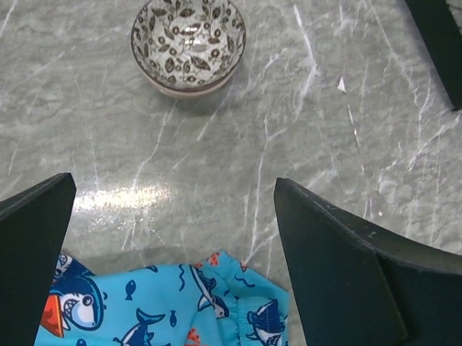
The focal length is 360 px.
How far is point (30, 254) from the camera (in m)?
0.110
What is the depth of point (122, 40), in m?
0.448
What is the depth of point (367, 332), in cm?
7.3
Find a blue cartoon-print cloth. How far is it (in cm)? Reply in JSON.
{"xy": [208, 308], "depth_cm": 33.1}
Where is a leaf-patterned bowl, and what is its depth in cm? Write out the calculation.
Pixel: (187, 31)
Opposite edges: (150, 79), (229, 0)
Size in the image = sqrt((229 - 150)^2 + (79 - 0)^2) = 112 px
Physical size: about 11.9 cm
Distance from the camera = focal length * physical size / size in the image = 360 * 11.9 / 112 = 38.2 cm
